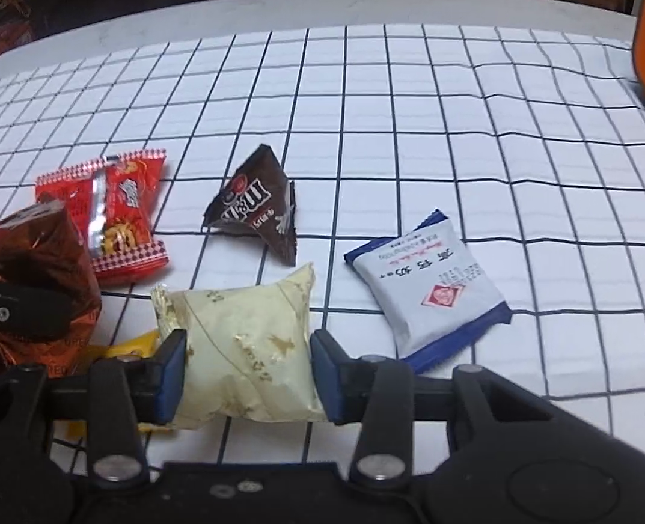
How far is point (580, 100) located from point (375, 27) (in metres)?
0.209

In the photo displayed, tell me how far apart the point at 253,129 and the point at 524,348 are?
23.8 centimetres

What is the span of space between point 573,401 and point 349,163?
201mm

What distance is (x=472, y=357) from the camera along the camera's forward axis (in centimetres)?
21.1

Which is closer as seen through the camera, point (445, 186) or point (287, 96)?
point (445, 186)

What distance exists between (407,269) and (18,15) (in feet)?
9.887

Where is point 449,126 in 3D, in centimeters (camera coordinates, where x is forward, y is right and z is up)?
(30.8, 9.5, 9.6)

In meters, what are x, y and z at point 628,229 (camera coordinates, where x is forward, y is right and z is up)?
(0.245, 0.204, 0.017)

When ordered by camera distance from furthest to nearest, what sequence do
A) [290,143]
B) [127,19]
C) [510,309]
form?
[127,19] → [290,143] → [510,309]

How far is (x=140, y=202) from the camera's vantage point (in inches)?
9.82

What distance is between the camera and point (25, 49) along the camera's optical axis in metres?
0.496

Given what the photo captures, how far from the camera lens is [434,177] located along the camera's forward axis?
11.05 inches

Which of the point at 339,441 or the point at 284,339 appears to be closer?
the point at 284,339

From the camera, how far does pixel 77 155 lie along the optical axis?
1.069 ft

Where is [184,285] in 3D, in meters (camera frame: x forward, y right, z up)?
(0.246, -0.077, -0.014)

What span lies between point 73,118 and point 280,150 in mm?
220

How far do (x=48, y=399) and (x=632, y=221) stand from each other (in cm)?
32.1

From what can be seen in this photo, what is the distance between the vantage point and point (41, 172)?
1.050ft

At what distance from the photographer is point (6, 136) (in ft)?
1.190

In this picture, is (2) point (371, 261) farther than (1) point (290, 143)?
No

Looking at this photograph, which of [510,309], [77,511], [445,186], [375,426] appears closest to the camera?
[77,511]

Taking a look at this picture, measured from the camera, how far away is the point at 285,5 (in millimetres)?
449

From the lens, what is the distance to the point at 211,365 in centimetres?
13.5
